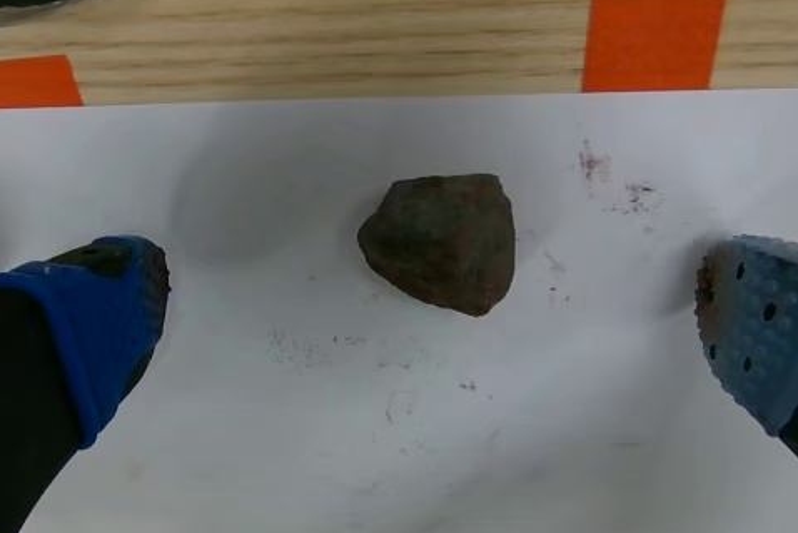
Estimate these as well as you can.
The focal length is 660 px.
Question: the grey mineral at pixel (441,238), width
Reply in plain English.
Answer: Roughly 1.0 inches.

